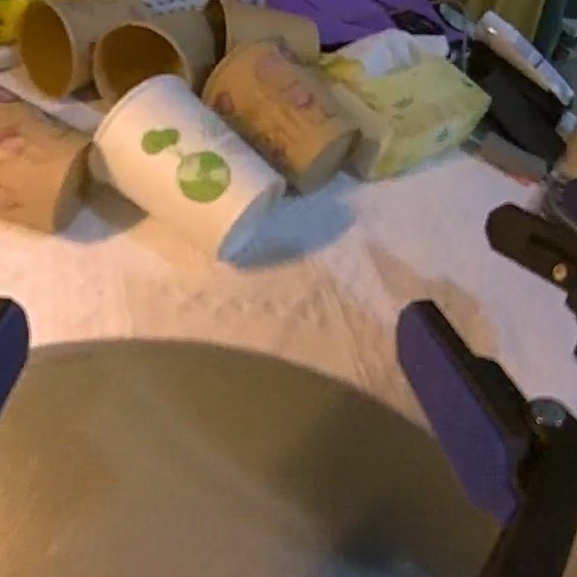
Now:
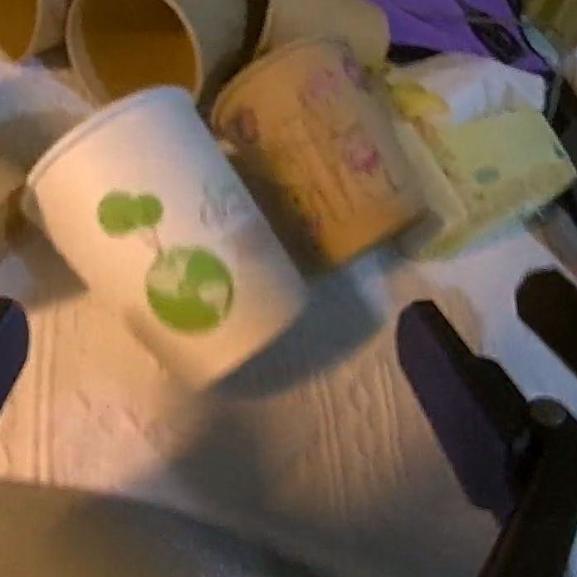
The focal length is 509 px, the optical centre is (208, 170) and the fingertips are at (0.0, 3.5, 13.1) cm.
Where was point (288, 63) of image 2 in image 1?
[243, 56]
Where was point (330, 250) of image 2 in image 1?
[295, 163]
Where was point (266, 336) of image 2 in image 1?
[255, 195]
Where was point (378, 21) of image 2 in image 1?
[311, 28]
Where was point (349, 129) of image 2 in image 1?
[290, 85]
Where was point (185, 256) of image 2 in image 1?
[198, 157]
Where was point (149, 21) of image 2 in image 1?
[149, 56]
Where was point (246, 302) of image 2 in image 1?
[239, 176]
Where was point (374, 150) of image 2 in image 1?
[310, 95]
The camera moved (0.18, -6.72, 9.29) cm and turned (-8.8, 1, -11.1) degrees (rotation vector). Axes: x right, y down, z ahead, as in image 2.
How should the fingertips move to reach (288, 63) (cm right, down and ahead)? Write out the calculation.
Match in image 1: (243, 56)
Lens distortion: small
With the camera's turn undone = (243, 56) rotated by (8.8, -1, 11.1) degrees = (266, -20)
Parallax in y = -20 - 63 = -83 px
Pixels from centre = -20 - 170 = -190 px
Depth = (focal length * move down - pixels from centre * move ahead) / parallax = (509 * (-6.72) - (-190) * 9.29) / (-83) = (-3420.48 - (-1765.1)) / (-83) = -1655.38 / (-83) = 19.9 cm
Right of the camera = (x - centre x) * depth / focal length = (288 - 208) * 19.9 / 509 = 3.1 cm
Down from the camera = (y - centre y) * depth / focal length = (63 - 170) * 19.9 / 509 = -4.2 cm
From the fingertips = (right, down, depth) - fingertips = (3.1, -4.2, 19.9) - (0.0, 3.5, 13.1) = (3.1, -7.7, 6.8) cm
If I closed now, would that point be between the fingertips? no
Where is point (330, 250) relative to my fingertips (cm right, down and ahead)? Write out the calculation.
Match in image 1: (295, 163)
Lens distortion: small
With the camera's turn undone = (295, 163) rotated by (8.8, -1, 11.1) degrees = (294, 101)
Parallax in y = 101 - 250 = -149 px
Pixels from centre = 101 - 170 = -69 px
Depth = (focal length * move down - pixels from centre * move ahead) / parallax = (509 * (-6.72) - (-69) * 9.29) / (-149) = (-3420.48 - (-641.01)) / (-149) = -2779.47 / (-149) = 18.7 cm
Right of the camera = (x - centre x) * depth / focal length = (330 - 208) * 18.7 / 509 = 4.5 cm
Down from the camera = (y - centre y) * depth / focal length = (250 - 170) * 18.7 / 509 = 2.9 cm
From the fingertips = (right, down, depth) - fingertips = (4.5, 2.9, 18.7) - (0.0, 3.5, 13.1) = (4.5, -0.6, 5.6) cm
If I closed now, would that point be between the fingertips? no
